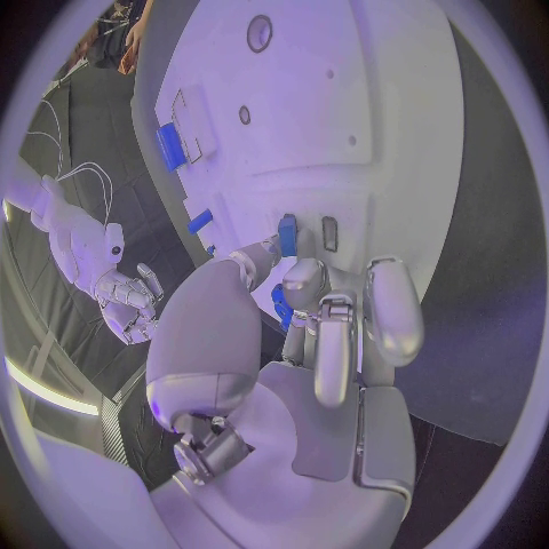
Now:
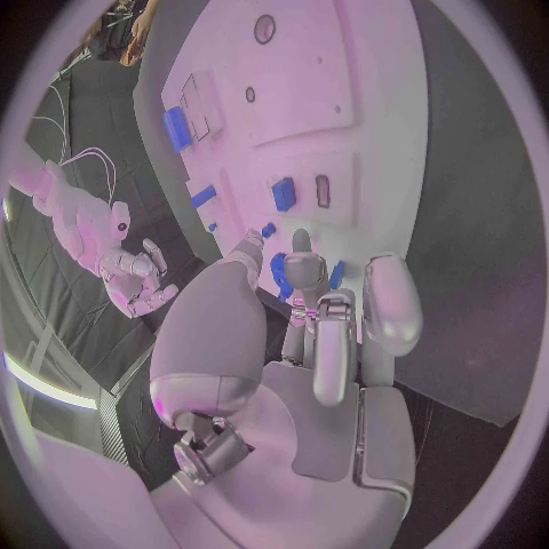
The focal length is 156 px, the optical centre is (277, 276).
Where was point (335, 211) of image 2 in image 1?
[343, 255]
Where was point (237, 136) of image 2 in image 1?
[233, 161]
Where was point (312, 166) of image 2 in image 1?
[319, 205]
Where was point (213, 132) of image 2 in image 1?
[206, 154]
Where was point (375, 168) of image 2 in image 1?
[393, 214]
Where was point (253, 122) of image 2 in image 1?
[249, 148]
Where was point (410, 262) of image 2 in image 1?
[421, 309]
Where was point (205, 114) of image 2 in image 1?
[197, 136]
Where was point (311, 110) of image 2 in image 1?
[319, 139]
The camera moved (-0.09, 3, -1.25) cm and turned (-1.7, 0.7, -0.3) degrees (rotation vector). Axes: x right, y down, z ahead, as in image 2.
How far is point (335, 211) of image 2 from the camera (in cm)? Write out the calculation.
Match in image 1: (343, 255)
Lens distortion: too large to triangulate
Depth ≈ 12.5 cm
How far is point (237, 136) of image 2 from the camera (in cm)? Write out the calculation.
Match in image 1: (233, 161)
Lens distortion: too large to triangulate
Depth ≈ 15.0 cm
